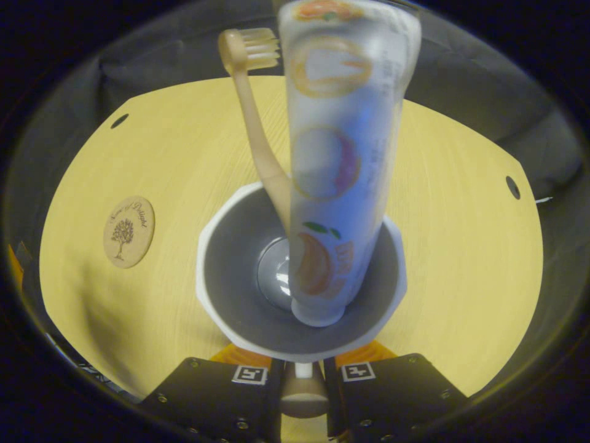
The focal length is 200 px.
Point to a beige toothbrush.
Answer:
(256, 123)

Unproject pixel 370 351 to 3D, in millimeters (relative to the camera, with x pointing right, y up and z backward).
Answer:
(38, -75, -75)

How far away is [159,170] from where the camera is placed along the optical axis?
7.67 inches

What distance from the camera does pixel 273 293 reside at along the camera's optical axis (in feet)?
0.400

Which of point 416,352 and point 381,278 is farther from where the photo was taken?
point 416,352

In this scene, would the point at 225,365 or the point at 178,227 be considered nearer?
the point at 225,365

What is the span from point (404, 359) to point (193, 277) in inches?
6.70

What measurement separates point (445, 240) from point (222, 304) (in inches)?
8.07

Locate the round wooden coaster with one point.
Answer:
(128, 231)

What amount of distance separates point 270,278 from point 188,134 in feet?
0.772

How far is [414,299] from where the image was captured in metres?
0.142

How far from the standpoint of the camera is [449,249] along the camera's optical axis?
156 mm

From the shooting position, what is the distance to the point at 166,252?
0.162 m

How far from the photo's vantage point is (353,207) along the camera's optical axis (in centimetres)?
4.7

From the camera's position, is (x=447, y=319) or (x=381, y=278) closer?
(x=381, y=278)

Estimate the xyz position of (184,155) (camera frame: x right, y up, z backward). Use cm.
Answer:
(-13.5, 9.2, -20.2)

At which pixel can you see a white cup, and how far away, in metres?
[214,288], 0.066 metres

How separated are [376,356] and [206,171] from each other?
0.227 m

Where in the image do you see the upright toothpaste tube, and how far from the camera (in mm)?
(336,172), 43 mm

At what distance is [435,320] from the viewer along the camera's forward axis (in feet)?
0.430

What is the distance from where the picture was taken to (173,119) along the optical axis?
0.232m
